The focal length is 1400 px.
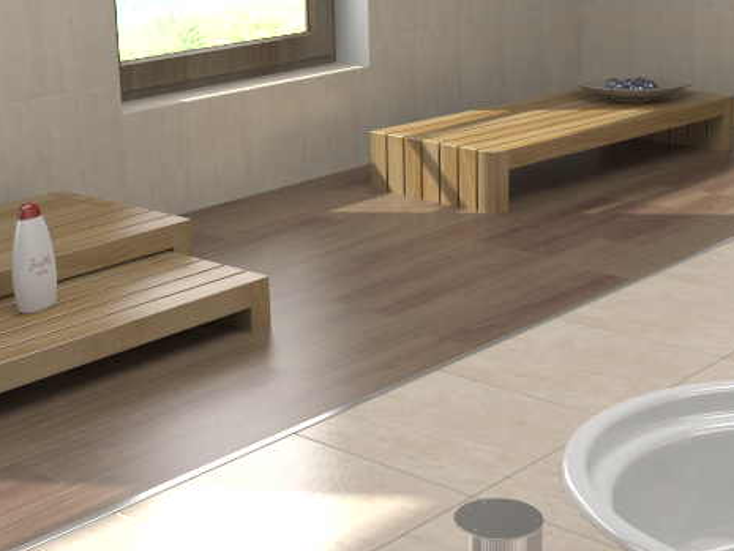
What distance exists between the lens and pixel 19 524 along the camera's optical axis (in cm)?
268

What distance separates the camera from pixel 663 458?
314cm

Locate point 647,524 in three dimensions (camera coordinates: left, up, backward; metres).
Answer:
(-0.62, -0.55, -3.15)

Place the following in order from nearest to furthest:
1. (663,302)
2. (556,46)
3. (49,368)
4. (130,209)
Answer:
(49,368)
(663,302)
(130,209)
(556,46)

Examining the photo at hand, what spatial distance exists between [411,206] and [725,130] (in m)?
1.52

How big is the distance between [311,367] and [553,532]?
3.33 ft

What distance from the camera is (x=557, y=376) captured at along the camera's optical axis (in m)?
3.38

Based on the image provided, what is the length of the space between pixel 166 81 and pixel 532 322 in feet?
6.33

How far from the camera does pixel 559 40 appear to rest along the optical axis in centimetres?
657

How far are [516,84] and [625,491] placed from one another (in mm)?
3599

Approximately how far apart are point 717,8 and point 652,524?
3.61m

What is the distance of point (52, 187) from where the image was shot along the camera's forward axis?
14.9 ft

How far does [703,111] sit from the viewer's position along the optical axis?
18.4 ft

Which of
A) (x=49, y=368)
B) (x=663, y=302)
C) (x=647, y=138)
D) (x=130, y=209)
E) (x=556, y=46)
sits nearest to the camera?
(x=49, y=368)

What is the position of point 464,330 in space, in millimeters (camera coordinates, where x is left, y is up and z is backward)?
(-257, -145, -3707)

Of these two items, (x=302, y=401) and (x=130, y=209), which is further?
(x=130, y=209)

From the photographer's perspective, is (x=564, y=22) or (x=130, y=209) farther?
(x=564, y=22)

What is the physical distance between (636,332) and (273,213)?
169 centimetres

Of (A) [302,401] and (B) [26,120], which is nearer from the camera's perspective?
(A) [302,401]

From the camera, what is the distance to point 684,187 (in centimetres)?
518

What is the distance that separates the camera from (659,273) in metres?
4.15

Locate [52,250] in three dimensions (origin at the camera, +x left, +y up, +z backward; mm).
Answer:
(795, 64, -3510)

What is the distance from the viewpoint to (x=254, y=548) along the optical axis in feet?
8.44
